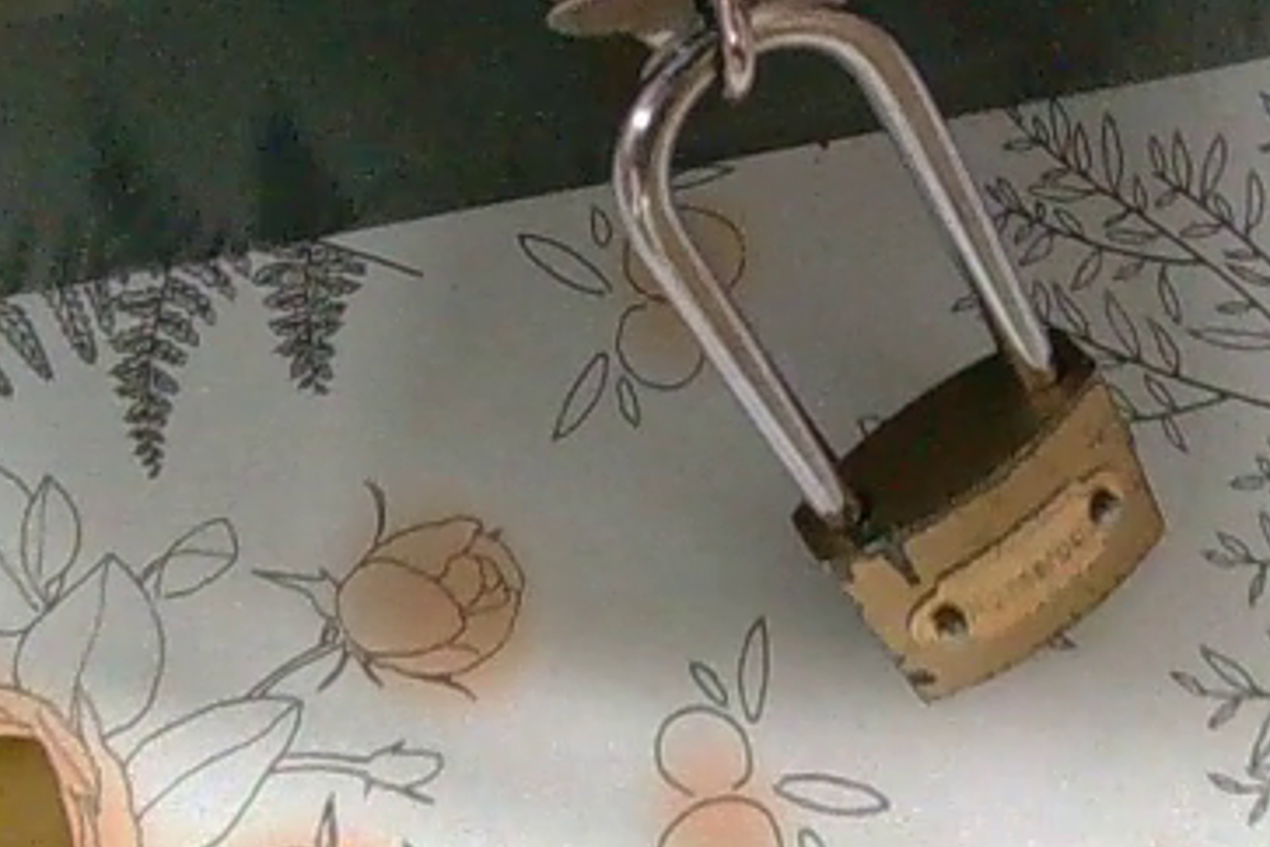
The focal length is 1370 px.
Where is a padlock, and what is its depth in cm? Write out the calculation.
Pixel: (988, 512)
Edge pixels: (746, 409), (1007, 253)
Size in the image = √((1007 - 746)² + (409 - 253)²) = 304 px
Real size ≈ 2.5 cm
Depth = focal length × real size / size in the image = 1370 × 2.5 / 304 = 11.3 cm
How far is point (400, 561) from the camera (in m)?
0.142
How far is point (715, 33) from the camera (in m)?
0.089
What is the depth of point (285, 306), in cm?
14.7
